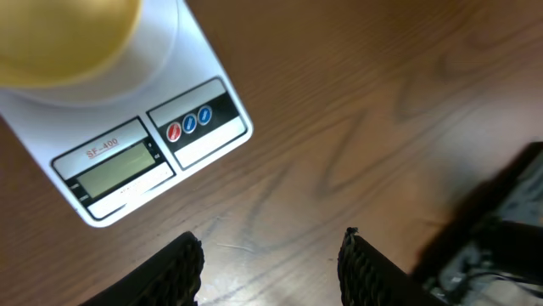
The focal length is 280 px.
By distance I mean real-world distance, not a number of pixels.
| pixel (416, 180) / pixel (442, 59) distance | 17 cm |
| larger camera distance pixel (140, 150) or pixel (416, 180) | Pixel (416, 180) |
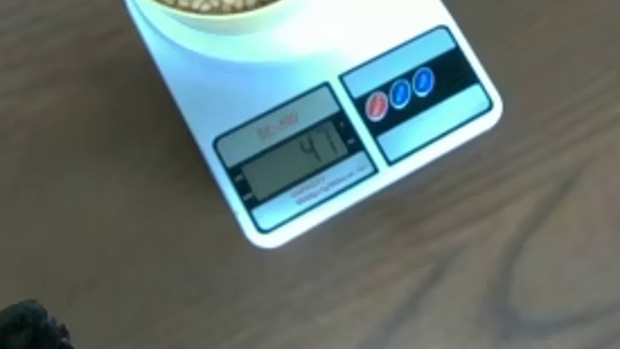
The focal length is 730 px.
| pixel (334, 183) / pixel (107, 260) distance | 12 cm |
